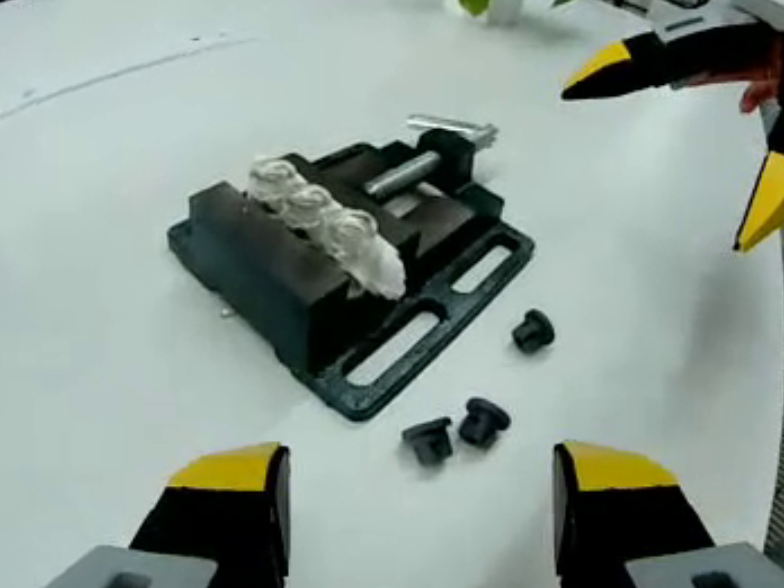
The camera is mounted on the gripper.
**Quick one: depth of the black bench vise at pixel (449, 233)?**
0.231 m from the camera.

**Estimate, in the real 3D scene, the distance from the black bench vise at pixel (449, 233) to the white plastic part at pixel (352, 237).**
That's roughly 0.067 m.

